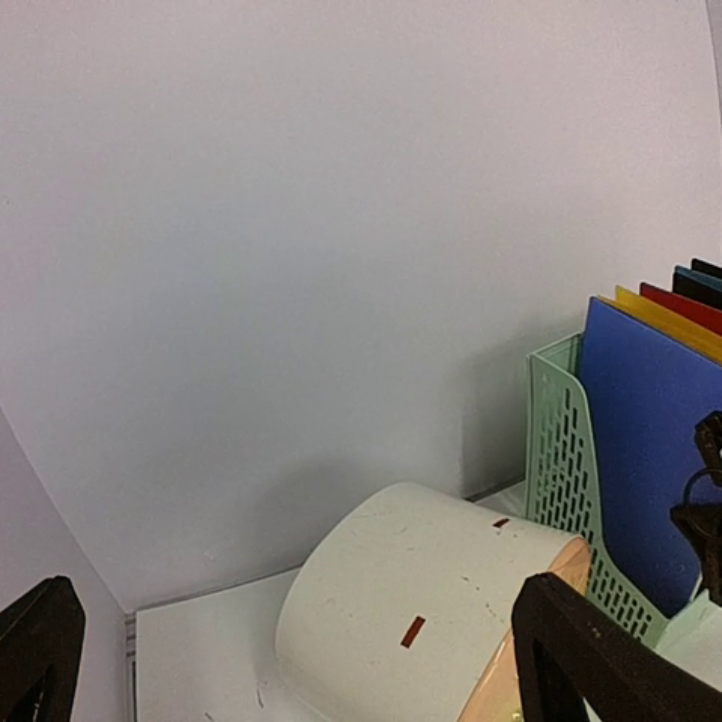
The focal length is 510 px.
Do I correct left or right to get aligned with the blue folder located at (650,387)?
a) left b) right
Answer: b
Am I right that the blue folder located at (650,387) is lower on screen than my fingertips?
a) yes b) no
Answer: b
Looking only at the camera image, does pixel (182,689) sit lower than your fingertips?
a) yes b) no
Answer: a
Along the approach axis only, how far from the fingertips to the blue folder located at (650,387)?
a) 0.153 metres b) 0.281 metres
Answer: b
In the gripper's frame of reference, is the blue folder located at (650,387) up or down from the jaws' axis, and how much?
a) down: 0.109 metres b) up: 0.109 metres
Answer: a
